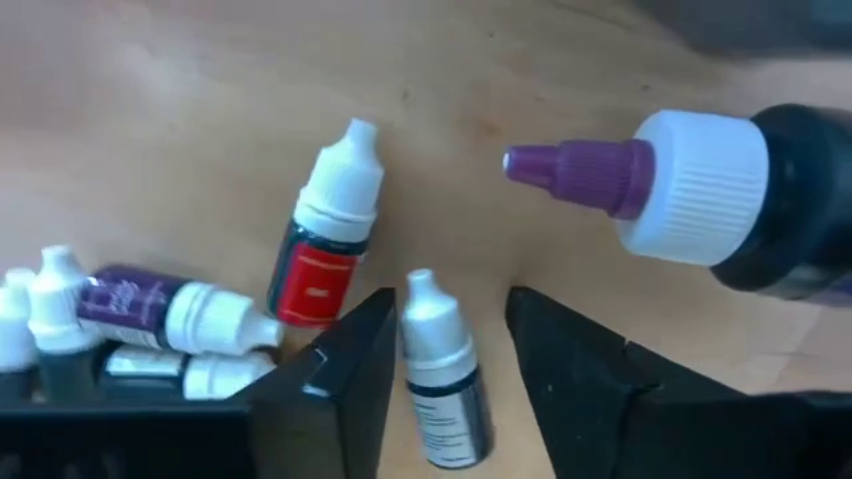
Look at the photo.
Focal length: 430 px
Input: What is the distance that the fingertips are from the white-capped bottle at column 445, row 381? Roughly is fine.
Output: About 0.02 meters
